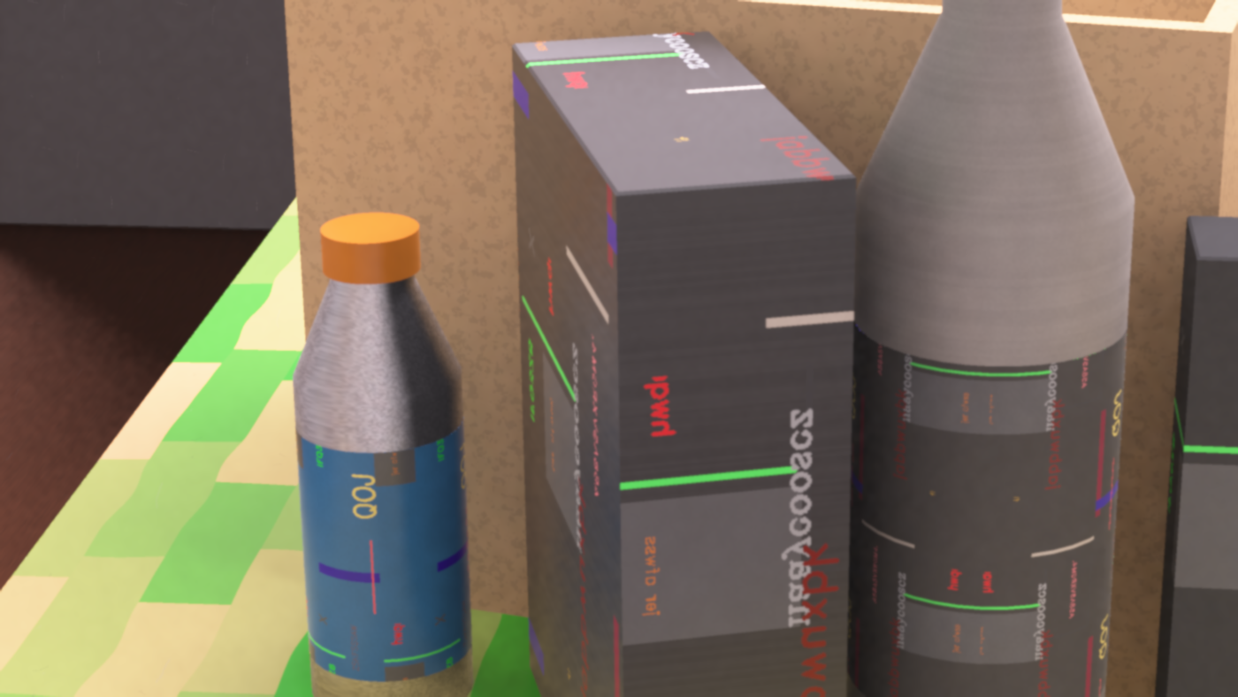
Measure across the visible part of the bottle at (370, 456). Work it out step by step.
True size ≈ 5.2 cm
Endpoints: (297, 460), (465, 452)
Apparent size = sqrt((465 - 297)^2 + (460 - 452)^2) = 168 px
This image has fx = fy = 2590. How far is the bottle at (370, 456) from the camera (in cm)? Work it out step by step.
Distance from the camera = focal length * true size / apparent size = 2590 * 5.2 / 168 = 80.2 cm
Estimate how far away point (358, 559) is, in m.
0.80
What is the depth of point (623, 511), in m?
0.67
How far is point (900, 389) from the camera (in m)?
0.70
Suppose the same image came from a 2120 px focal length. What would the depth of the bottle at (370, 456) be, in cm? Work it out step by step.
Distance from the camera = focal length * true size / apparent size = 2120 * 5.2 / 168 = 65.6 cm
